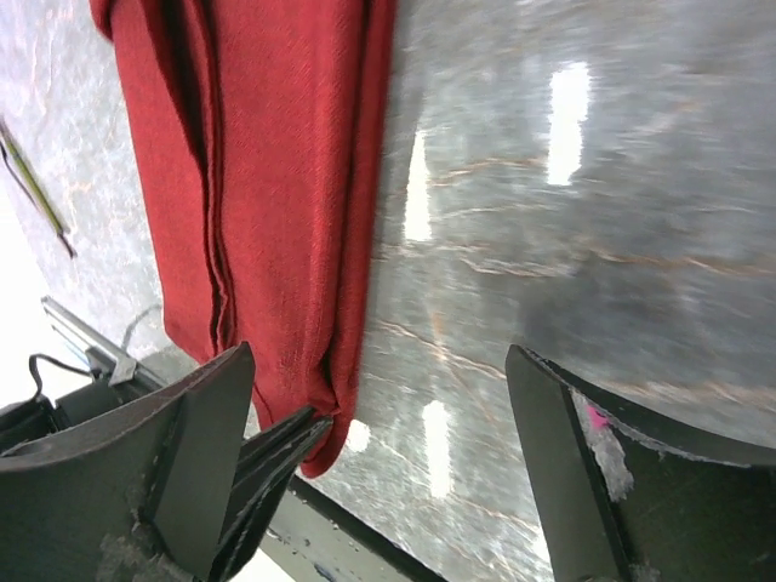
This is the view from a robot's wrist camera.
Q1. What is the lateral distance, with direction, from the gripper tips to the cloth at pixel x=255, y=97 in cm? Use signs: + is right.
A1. -5.0

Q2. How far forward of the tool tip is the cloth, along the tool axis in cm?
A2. 10.2

